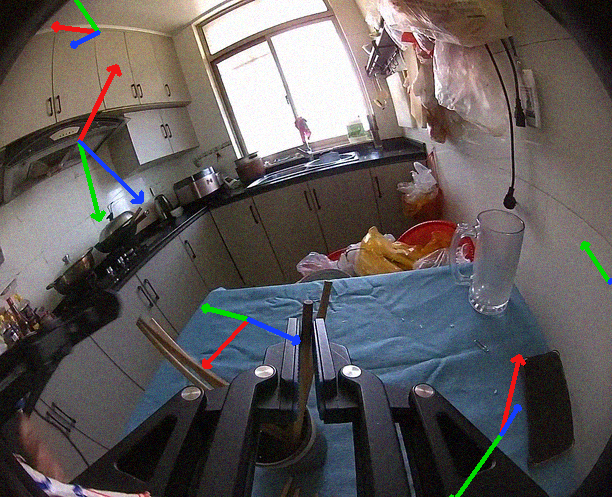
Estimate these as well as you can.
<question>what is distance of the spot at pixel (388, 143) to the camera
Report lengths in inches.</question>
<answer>approximately 57.3 inches</answer>
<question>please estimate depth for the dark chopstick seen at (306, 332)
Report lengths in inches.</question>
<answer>approximately 4.8 inches</answer>
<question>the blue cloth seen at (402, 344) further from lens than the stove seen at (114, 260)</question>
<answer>no</answer>
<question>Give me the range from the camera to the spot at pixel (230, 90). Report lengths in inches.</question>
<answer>approximately 62.3 inches</answer>
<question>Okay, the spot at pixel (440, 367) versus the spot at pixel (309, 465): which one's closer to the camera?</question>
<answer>the spot at pixel (309, 465)</answer>
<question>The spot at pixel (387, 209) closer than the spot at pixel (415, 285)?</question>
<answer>no</answer>
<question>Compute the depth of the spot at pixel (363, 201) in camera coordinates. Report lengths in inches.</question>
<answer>approximately 51.1 inches</answer>
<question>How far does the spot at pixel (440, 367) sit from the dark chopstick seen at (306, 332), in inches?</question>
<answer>approximately 9.9 inches</answer>
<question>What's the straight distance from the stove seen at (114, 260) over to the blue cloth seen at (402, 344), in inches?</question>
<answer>approximately 53.6 inches</answer>
